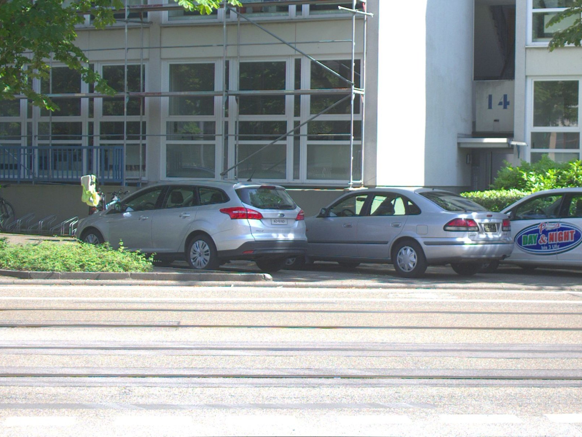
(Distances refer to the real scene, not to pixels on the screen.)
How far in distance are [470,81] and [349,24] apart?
6792 millimetres

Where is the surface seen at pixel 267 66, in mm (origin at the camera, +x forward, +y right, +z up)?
(31538, -586, 3827)

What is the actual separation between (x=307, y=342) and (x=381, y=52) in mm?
16732

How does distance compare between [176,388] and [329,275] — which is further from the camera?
[329,275]

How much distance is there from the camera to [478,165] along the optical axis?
3466 cm

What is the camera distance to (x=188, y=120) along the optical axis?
97.4ft

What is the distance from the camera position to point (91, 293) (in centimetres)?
1640

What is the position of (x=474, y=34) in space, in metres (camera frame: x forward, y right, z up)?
(33.75, 4.96, 4.95)

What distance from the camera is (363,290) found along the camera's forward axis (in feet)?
58.8

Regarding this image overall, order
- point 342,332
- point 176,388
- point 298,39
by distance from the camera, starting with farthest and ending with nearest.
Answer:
point 298,39, point 342,332, point 176,388

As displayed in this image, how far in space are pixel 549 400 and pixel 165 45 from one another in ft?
72.1

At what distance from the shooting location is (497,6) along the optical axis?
119 feet

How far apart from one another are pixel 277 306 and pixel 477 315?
2.45 metres

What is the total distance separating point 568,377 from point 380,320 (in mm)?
3737

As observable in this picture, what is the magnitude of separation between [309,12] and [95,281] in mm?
14905

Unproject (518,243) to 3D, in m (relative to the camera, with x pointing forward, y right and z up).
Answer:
(19.78, 3.60, -0.39)

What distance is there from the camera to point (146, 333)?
12.0 metres

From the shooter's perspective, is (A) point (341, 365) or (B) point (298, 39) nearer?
(A) point (341, 365)

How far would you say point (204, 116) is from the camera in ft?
96.9

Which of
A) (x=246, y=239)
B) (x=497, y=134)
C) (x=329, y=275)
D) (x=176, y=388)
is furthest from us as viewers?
(x=497, y=134)

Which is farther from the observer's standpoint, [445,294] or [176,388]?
[445,294]

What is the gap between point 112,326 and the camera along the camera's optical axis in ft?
41.7

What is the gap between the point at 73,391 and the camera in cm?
899
